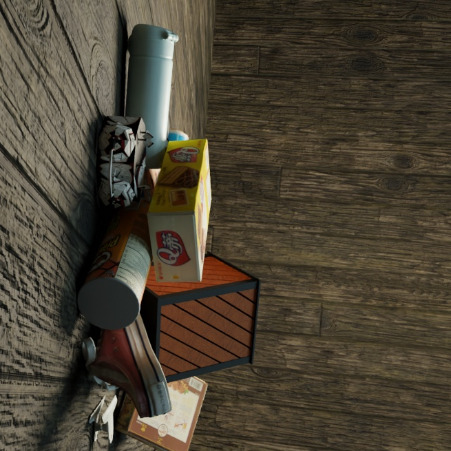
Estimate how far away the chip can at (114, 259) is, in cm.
83.1
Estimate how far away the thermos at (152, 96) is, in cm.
94.1
